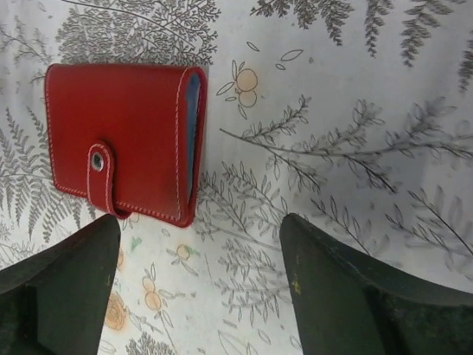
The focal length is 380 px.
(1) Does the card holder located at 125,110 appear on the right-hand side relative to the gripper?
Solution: no
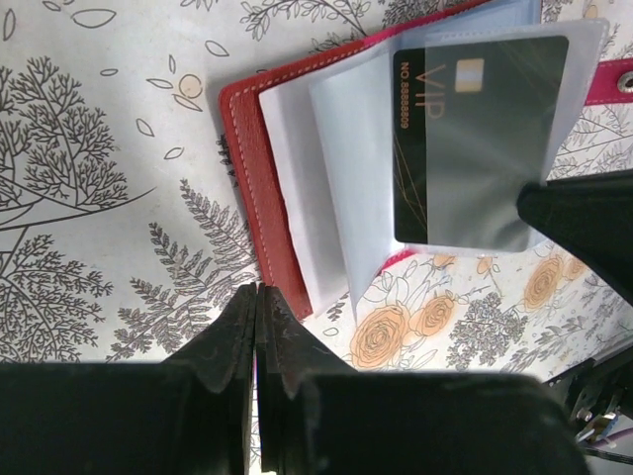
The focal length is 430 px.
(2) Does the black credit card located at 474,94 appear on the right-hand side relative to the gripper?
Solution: yes
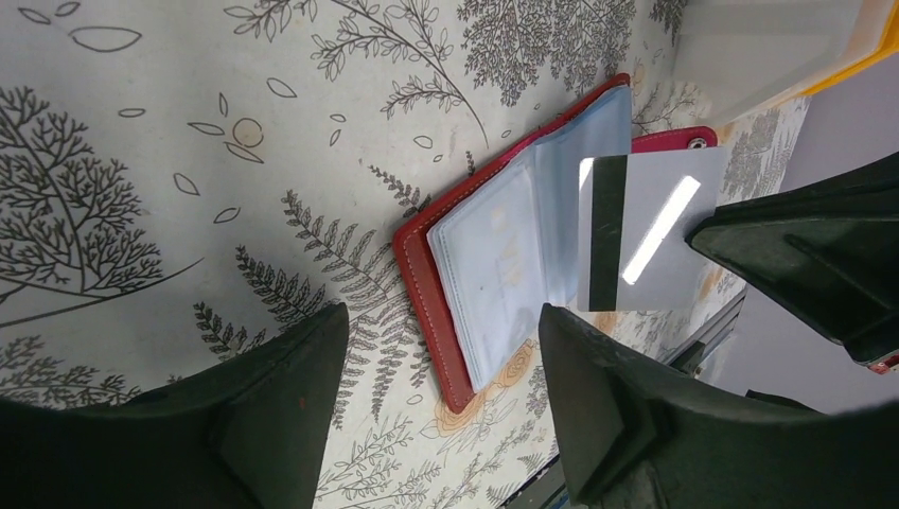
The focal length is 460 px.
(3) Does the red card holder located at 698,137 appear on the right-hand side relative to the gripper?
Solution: yes
